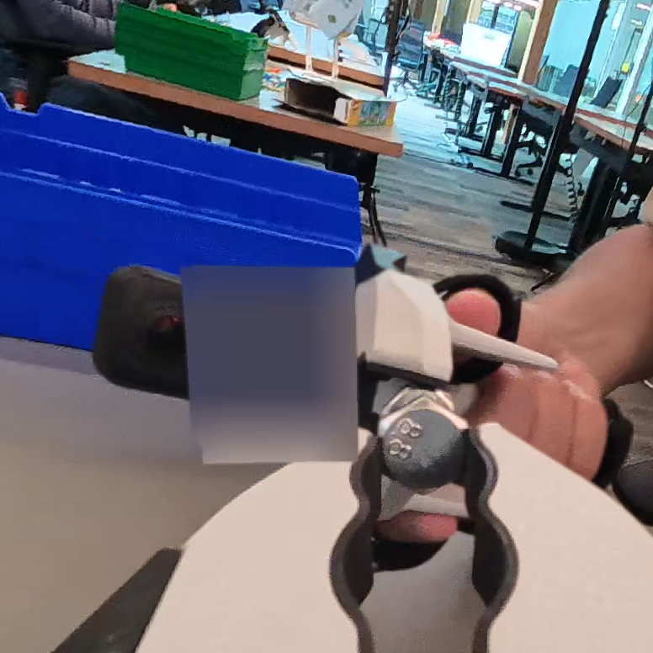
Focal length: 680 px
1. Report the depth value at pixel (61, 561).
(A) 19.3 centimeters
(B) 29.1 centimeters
B
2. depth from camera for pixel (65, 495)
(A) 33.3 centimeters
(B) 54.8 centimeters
A
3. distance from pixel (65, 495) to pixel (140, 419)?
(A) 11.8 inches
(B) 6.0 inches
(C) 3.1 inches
C
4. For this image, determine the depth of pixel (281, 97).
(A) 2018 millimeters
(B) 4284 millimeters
A
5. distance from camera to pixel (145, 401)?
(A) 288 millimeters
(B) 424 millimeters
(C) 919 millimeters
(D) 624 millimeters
B
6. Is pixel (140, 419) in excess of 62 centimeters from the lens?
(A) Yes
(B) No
B
